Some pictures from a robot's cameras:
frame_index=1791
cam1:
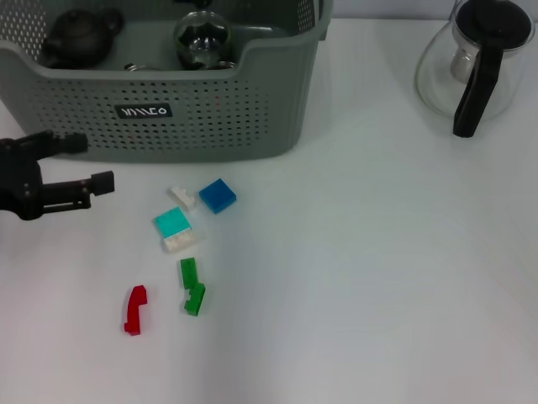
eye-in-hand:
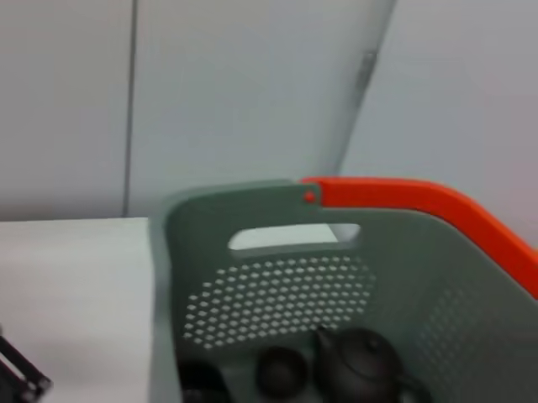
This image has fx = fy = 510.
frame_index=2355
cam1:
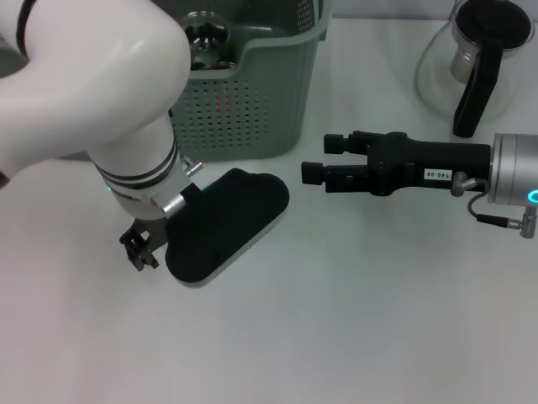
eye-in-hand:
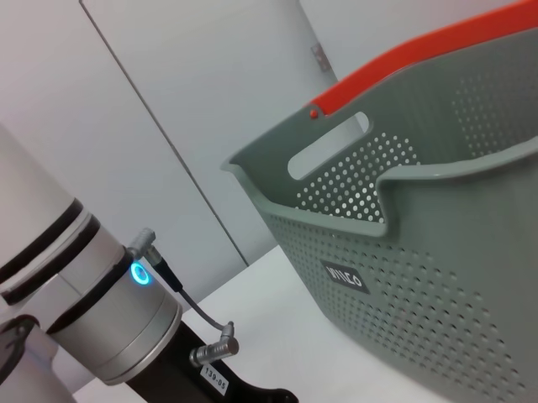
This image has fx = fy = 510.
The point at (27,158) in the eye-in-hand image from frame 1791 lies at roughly 553 mm from the camera.
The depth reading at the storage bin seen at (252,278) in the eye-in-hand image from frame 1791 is 404 mm.
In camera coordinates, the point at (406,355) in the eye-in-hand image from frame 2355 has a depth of 356 mm.
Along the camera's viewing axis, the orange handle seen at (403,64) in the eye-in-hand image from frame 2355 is 549 mm out.
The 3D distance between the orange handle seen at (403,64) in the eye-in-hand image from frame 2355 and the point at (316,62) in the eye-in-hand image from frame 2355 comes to 267 mm.
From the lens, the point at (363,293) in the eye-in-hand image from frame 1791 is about 460 mm away.
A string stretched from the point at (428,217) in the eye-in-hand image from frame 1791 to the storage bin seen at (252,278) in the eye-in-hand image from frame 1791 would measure 150 mm.
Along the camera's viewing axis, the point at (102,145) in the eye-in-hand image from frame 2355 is 696 mm out.
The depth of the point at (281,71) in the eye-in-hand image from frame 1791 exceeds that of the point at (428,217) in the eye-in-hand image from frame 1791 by 168 mm.
